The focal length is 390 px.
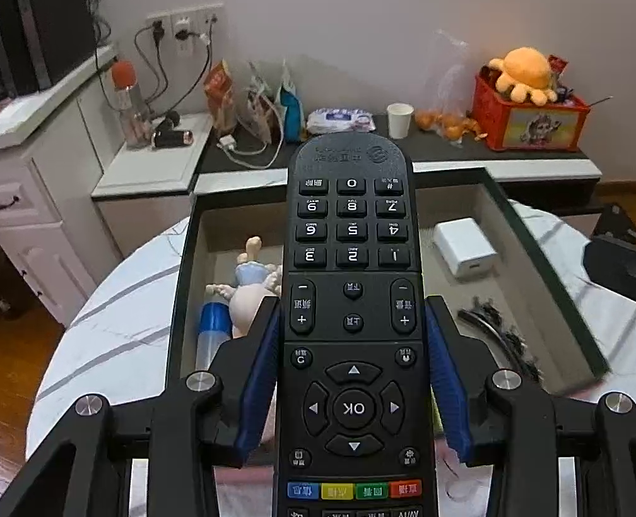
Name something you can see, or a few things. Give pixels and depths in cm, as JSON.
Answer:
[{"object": "black remote", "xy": [354, 360], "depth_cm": 10.5}, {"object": "round table", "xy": [119, 322], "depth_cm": 31.4}, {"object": "tray", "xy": [548, 271], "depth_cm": 26.3}]

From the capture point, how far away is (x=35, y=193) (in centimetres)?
71.6

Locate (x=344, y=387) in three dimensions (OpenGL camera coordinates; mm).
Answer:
(7, -35, -101)

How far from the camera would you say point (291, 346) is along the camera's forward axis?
108 mm

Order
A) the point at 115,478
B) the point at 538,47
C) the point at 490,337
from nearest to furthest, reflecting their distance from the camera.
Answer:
the point at 115,478 → the point at 490,337 → the point at 538,47

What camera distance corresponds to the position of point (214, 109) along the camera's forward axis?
3.446 feet

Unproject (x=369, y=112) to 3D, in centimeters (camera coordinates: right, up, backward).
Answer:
(16.1, 46.3, -116.6)

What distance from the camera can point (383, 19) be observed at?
3.111ft

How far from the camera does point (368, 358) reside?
0.105m

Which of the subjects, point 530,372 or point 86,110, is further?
point 86,110

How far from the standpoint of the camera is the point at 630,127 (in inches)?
46.12

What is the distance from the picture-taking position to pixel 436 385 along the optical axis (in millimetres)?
97

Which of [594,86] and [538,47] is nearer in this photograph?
[538,47]

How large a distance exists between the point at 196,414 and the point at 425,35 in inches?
46.57

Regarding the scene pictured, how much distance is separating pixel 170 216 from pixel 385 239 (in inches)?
37.73

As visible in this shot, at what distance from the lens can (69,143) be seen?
0.808 metres

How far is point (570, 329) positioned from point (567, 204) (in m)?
1.001

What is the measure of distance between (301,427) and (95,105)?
1.123m
